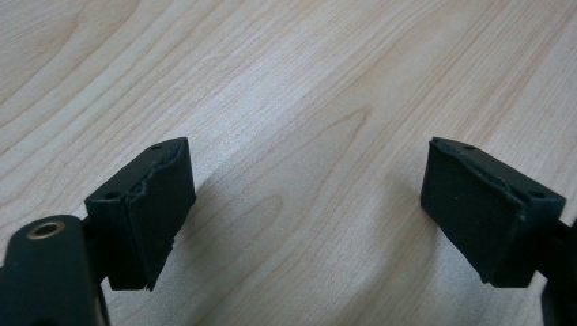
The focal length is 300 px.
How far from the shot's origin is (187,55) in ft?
0.42

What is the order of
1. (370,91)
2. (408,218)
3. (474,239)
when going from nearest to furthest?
(474,239) < (408,218) < (370,91)

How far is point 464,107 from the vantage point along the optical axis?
11.9 centimetres

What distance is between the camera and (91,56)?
0.13m

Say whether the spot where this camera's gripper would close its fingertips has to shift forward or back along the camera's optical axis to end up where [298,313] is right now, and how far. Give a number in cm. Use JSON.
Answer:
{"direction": "back", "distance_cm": 2.3}

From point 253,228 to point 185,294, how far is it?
0.03 metres

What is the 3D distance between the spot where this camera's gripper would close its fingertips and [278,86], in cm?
3.8

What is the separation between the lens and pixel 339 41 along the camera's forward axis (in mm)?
133

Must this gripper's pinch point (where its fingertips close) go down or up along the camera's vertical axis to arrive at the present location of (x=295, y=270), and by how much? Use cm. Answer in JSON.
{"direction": "down", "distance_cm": 3.2}

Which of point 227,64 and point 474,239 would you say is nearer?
point 474,239

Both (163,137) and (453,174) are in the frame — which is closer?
(453,174)

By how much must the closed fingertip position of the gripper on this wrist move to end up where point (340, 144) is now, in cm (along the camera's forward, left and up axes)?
(0.0, -1.0, 0.9)

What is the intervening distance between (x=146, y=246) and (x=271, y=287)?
0.04 m

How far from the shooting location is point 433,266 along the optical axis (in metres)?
0.10

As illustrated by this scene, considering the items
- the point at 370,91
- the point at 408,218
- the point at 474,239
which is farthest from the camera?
the point at 370,91

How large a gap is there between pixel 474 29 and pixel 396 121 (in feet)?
0.22

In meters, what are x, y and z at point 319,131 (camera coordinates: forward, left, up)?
(0.114, -0.012, 0.012)

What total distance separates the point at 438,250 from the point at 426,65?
3.08 inches

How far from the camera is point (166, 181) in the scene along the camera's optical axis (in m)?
0.08

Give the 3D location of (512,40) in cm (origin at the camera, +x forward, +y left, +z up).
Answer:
(13.4, -10.3, 5.7)

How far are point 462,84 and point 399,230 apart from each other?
0.232 ft

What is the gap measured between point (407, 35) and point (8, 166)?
169 mm

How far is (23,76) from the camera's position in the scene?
0.12m

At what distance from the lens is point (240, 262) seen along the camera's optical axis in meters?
0.09

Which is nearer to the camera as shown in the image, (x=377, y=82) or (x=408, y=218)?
(x=408, y=218)

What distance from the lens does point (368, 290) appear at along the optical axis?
92 millimetres

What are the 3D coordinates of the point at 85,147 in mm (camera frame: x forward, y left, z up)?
(110, 76, 6)
